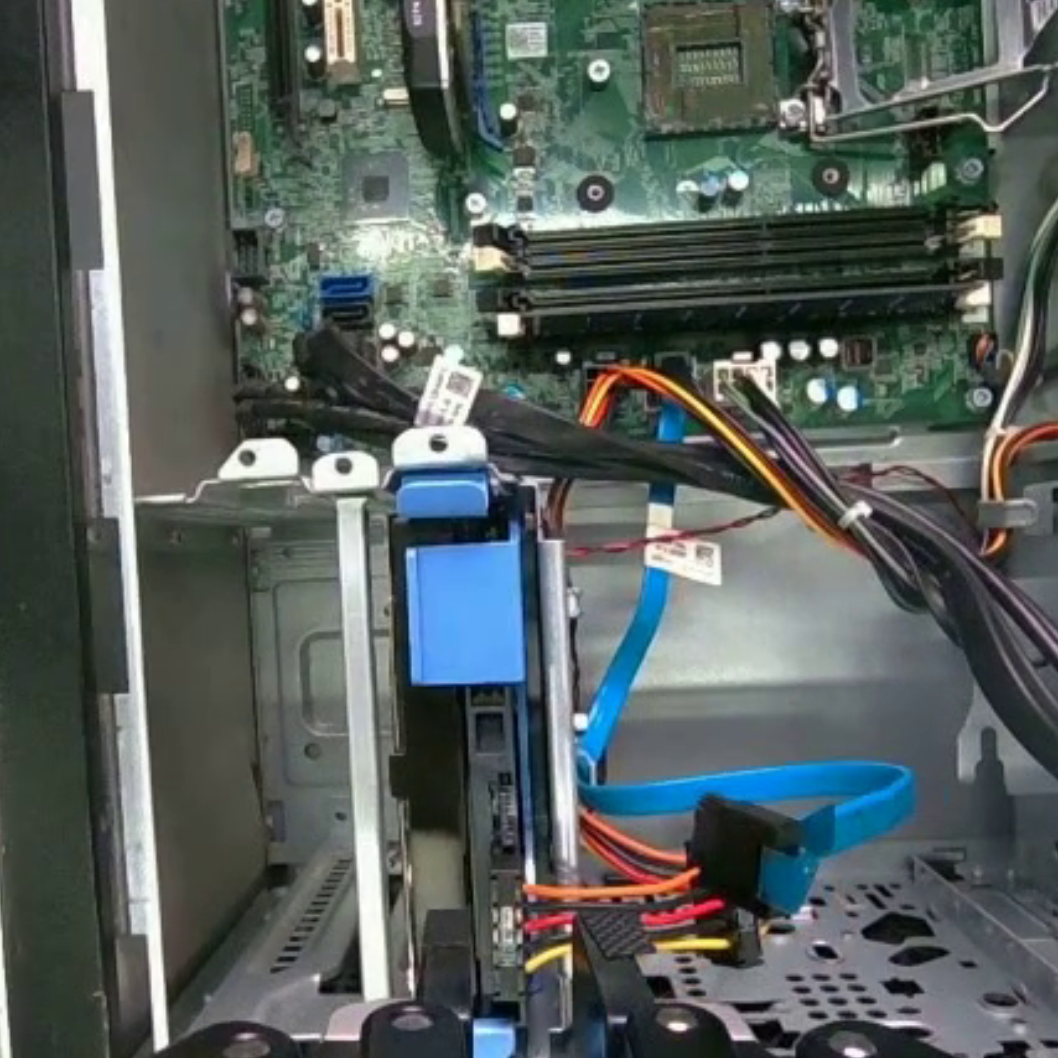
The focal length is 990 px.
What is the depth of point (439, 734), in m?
0.19
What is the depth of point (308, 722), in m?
0.34
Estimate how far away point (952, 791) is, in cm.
33.2
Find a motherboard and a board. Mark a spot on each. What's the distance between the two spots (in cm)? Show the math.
Motherboard: pixel (526, 177), depth ≈ 31.9 cm
Board: pixel (350, 196), depth ≈ 32.3 cm
Difference in the image plane ≈ 5.8 cm
Depth difference = 32.3 - 31.9 = 0.4 cm
Straight-line distance = √(difference in the image plane² + depth difference²) = √(5.8² + 0.4²) = 5.8 cm
